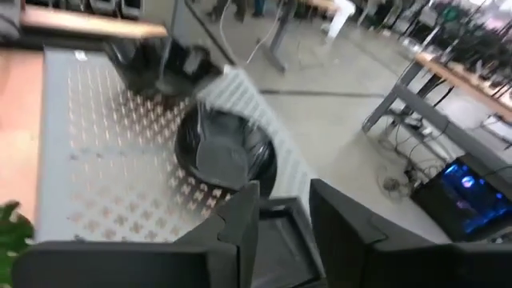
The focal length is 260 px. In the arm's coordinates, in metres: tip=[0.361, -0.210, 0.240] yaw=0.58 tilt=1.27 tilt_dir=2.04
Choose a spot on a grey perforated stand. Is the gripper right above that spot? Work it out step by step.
Grey perforated stand: pixel (97, 144)
Where the gripper would land: (225, 281)
Offset right in the picture ~ -0.115 m
Offset up in the picture ~ 0.085 m
Picture right, in the arm's axes = (cos(yaw), sin(yaw)) = (cos(0.58), sin(0.58)) = (0.836, 0.548)
Picture up, in the arm's axes = (-sin(yaw), cos(yaw)) = (-0.548, 0.836)
Move = offset right * picture right + offset up * picture up = -0.115 * (0.836, 0.548) + 0.085 * (-0.548, 0.836) = (-0.143, 0.008) m
Goal = tip + move = (0.361, -0.210) + (-0.143, 0.008) = (0.218, -0.202) m
Distance to move = sqrt((-0.143)**2 + 0.008**2) = 0.143 m
Lined up (within 0.02 m)? 0.143 >= 0.02, so no
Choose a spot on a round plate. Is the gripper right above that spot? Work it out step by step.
Round plate: pixel (228, 152)
Where the gripper would land: (225, 281)
Offset right in the picture ~ -0.013 m
Offset up in the picture ~ 0.093 m
Picture right, in the arm's axes = (cos(yaw), sin(yaw)) = (cos(0.58), sin(0.58)) = (0.836, 0.548)
Picture up, in the arm's axes = (-sin(yaw), cos(yaw)) = (-0.548, 0.836)
Move = offset right * picture right + offset up * picture up = -0.013 * (0.836, 0.548) + 0.093 * (-0.548, 0.836) = (-0.062, 0.071) m
Goal = tip + move = (0.361, -0.210) + (-0.062, 0.071) = (0.299, -0.139) m
Distance to move = sqrt((-0.062)**2 + 0.071**2) = 0.094 m
Lined up (within 0.02 m)? 0.094 >= 0.02, so no
